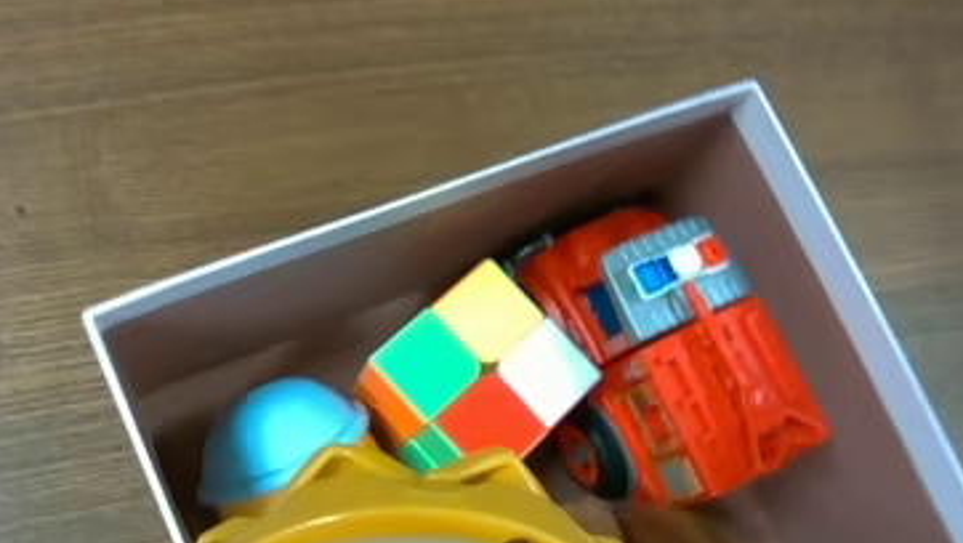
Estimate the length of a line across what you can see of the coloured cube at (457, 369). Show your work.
True size: about 4.6 cm
Edge pixels: (410, 322), (534, 446)
Apparent size = sqrt((534 - 410)^2 + (446 - 322)^2) = 175 px
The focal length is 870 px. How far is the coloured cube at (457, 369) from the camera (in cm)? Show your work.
Distance from the camera = focal length * true size / apparent size = 870 * 4.6 / 175 = 22.9 cm
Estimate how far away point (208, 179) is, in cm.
30.0
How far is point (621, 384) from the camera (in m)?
0.235
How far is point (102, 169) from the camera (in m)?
0.294
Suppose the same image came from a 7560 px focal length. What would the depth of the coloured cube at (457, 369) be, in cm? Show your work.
Distance from the camera = focal length * true size / apparent size = 7560 * 4.6 / 175 = 198.7 cm
